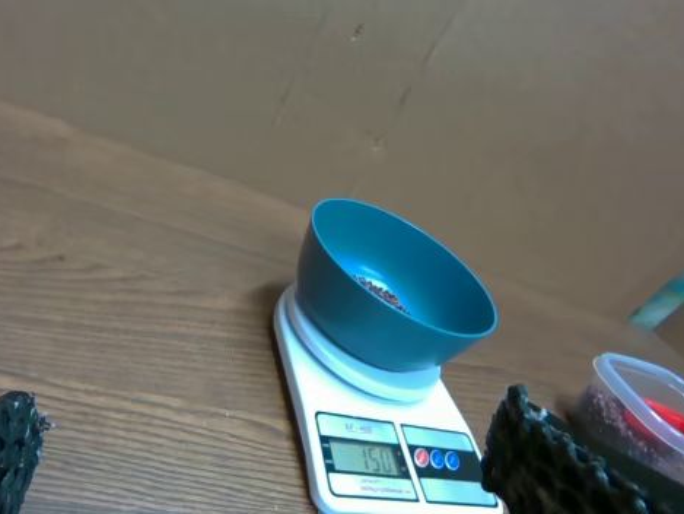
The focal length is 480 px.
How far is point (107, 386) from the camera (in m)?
0.289
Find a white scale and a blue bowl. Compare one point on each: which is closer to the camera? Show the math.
White scale: at (393, 456), depth ≈ 32.2 cm
Blue bowl: at (363, 244), depth ≈ 45.5 cm
Depths: 32.2 < 45.5
Closer to the camera: white scale
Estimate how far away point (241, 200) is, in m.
0.589
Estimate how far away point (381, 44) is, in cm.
56.7
